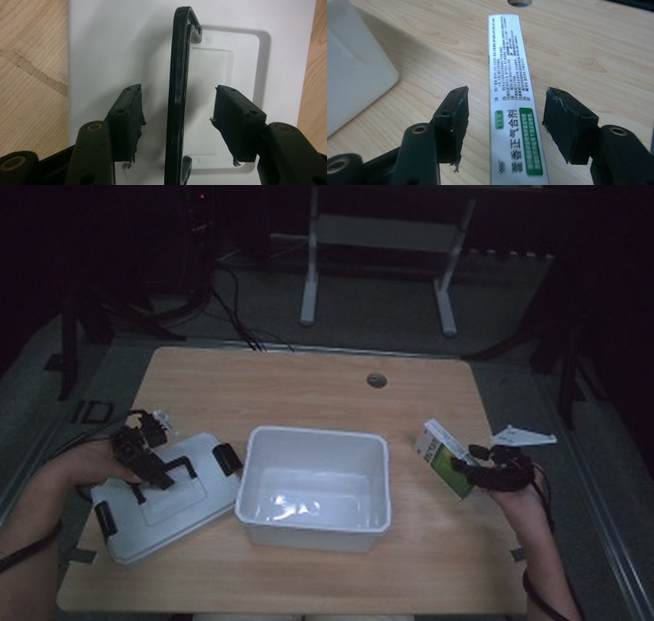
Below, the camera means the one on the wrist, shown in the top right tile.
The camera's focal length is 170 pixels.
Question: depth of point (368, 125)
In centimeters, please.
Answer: Looking through the camera, point (368, 125) is about 19.4 cm away.

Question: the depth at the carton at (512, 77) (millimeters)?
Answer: The carton at (512, 77) has a depth from the camera of 133 mm.

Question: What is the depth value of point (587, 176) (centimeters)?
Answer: The distance from the camera to point (587, 176) is 16.0 cm.

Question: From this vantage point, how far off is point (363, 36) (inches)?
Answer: Point (363, 36) lies at roughly 6.3 in from the camera.

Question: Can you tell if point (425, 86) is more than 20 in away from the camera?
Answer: No

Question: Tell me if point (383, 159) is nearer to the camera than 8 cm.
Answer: Yes

